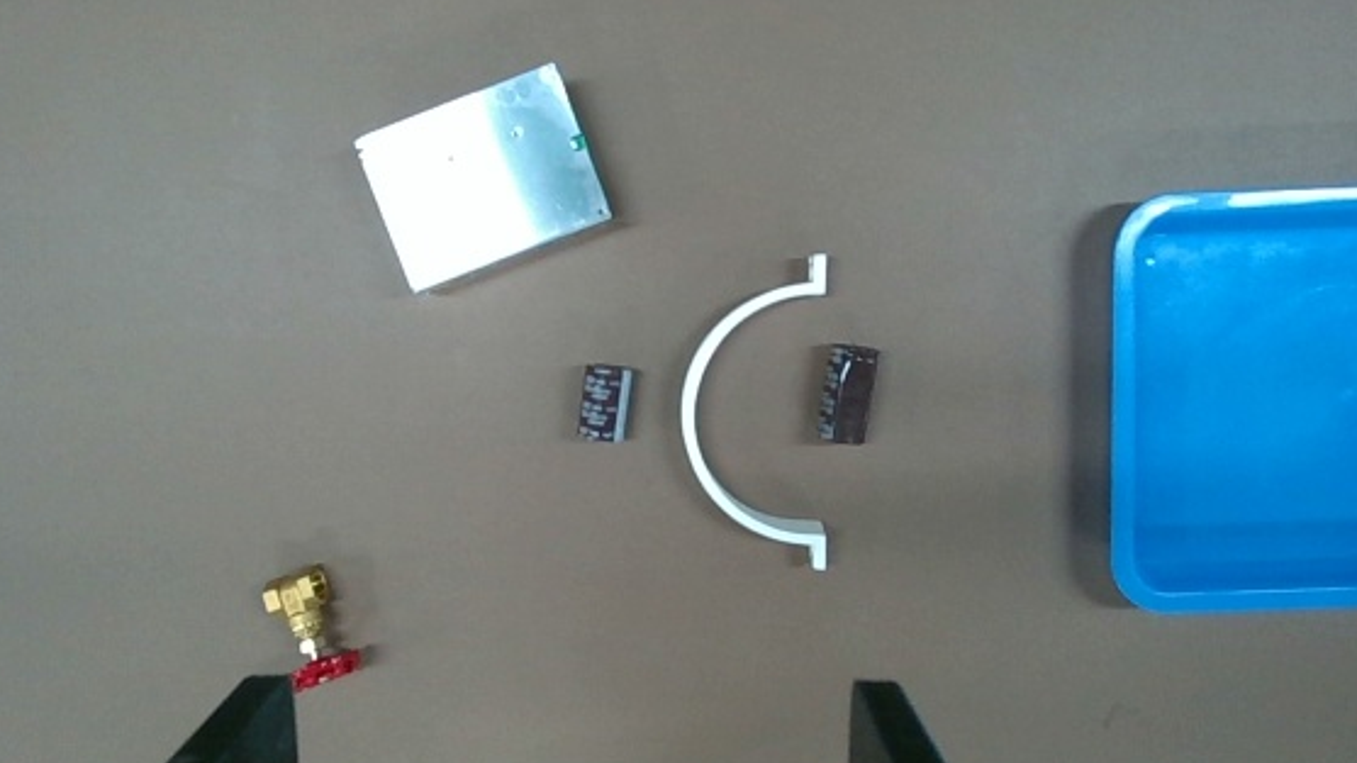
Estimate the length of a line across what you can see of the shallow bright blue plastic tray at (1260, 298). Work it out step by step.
Actual span ≈ 26.2 cm
Edges: (1257, 191), (1257, 608)
Span in the image = 608 − 191 = 417 px
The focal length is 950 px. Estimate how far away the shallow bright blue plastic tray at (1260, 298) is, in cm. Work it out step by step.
Distance = focal length × actual span ÷ span in the image = 950 × 26.2 ÷ 417 = 59.7 cm
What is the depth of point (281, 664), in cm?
64.1
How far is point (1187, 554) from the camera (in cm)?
61.9
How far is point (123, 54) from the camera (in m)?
0.605
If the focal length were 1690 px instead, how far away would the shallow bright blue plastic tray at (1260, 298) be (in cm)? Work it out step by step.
Distance = focal length × actual span ÷ span in the image = 1690 × 26.2 ÷ 417 = 106.2 cm
